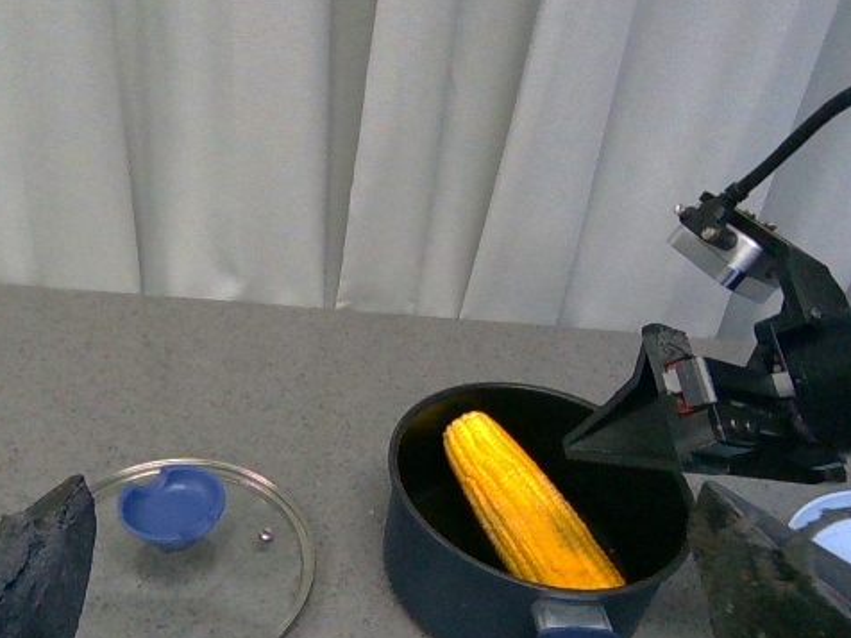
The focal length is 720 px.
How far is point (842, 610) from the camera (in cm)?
7.3
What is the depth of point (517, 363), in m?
0.664
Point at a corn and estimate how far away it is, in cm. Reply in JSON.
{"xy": [546, 547], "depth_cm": 38.1}
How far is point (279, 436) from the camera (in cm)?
55.2
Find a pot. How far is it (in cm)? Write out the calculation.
Pixel: (513, 628)
Endpoints: (394, 588), (659, 585)
Span in pixels = √((659 - 394)² + (588 - 585)²) = 265 px
Actual span ≈ 14.1 cm
Depth = focal length × actual span / span in pixels = 720 × 14.1 / 265 = 38.3 cm
